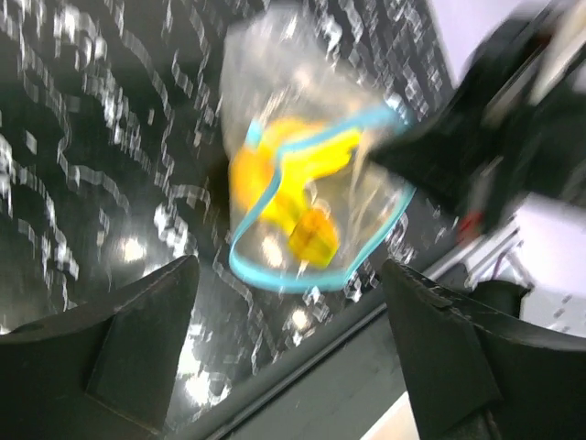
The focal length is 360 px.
[INFO] fingertips to the zipper at (274, 280) along approach axis: 94 millimetres
[INFO] the zipper at (274, 280) lateral side: left
